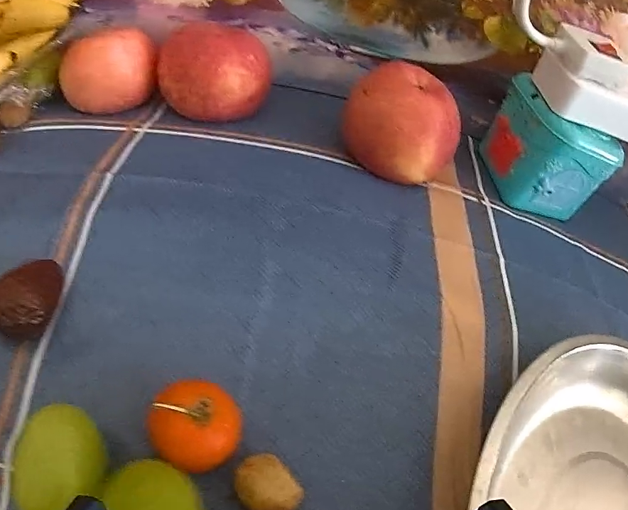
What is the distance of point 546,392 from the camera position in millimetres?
188

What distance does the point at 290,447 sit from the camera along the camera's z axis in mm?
164

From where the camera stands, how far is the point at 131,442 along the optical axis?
15.3 centimetres

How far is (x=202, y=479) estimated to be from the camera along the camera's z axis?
15.0 centimetres

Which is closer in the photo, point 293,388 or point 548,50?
point 293,388

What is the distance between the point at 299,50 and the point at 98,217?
0.635 ft

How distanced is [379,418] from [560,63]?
0.238 metres

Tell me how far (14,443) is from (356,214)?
0.207 meters

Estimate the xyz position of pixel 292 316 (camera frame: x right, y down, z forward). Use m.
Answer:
(-0.010, 0.028, 0.198)

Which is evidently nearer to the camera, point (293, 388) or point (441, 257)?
point (293, 388)

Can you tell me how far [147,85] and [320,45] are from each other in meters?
0.126

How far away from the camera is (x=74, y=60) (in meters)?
0.241

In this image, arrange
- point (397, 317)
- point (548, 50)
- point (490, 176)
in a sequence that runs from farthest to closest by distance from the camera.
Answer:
point (490, 176), point (548, 50), point (397, 317)

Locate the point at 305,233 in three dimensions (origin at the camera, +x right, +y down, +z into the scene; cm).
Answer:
(-0.4, -1.1, 22.9)

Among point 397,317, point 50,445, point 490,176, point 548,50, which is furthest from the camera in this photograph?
point 490,176

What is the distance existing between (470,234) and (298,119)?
5.46 inches

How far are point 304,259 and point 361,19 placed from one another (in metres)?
0.196

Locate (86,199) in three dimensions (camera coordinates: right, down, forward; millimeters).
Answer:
(-124, -37, 220)

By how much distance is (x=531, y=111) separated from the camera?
255mm

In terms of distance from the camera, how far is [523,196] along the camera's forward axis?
283 millimetres

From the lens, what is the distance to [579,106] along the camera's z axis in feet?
0.740

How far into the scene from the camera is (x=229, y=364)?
7.10 inches

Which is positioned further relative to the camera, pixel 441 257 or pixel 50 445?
pixel 441 257
